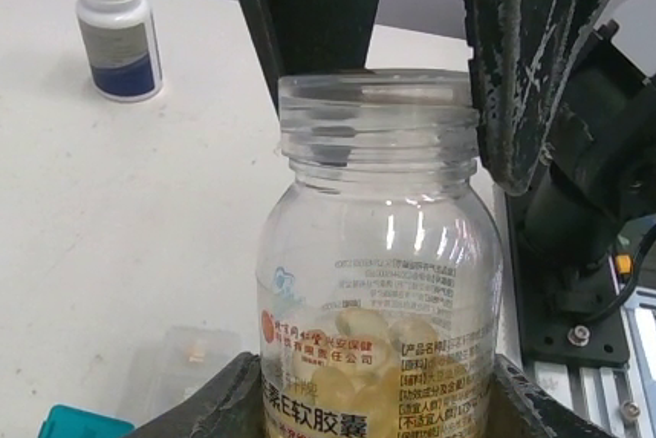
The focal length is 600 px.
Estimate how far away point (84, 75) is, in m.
0.469
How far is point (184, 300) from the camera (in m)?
0.360
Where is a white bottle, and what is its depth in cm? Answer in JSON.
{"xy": [112, 6], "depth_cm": 40.5}
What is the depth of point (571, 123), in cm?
32.6
